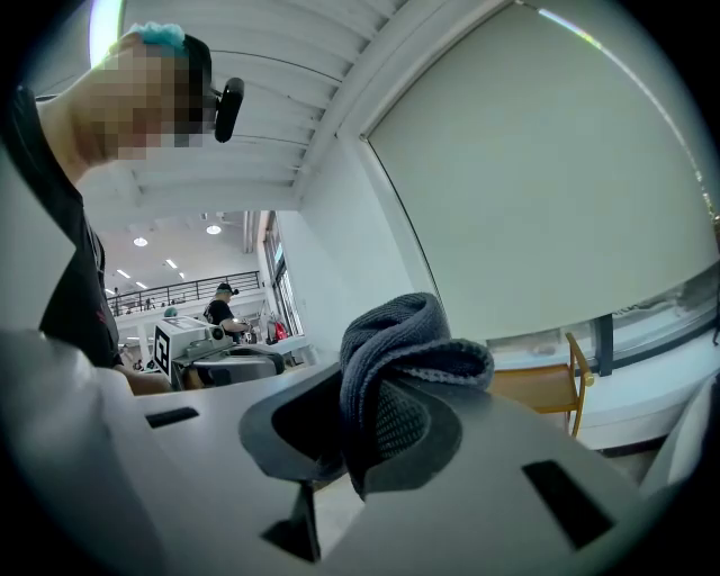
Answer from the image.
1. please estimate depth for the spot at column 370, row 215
116.9 cm
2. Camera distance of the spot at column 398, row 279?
107.1 cm
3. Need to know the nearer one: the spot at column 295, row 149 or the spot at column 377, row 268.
the spot at column 377, row 268
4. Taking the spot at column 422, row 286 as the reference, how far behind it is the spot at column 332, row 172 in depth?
44.8 cm
